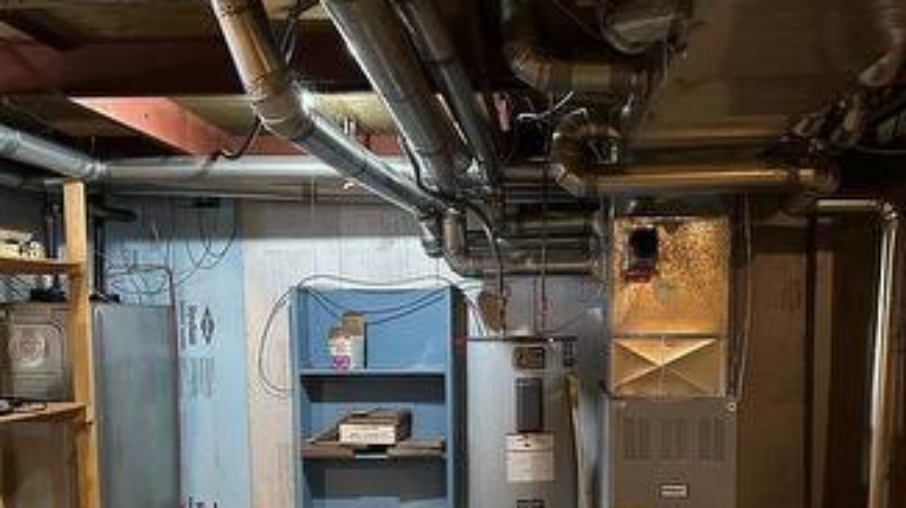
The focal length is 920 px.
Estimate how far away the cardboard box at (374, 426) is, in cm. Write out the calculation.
Edge pixels: (336, 430), (411, 427)
Actual size: about 41.4 cm
Size in pixels = sqrt((411 - 336)^2 + (430 - 427)^2) = 75 px
Depth = focal length * actual size / size in pixels = 920 * 41.4 / 75 = 507.8 cm
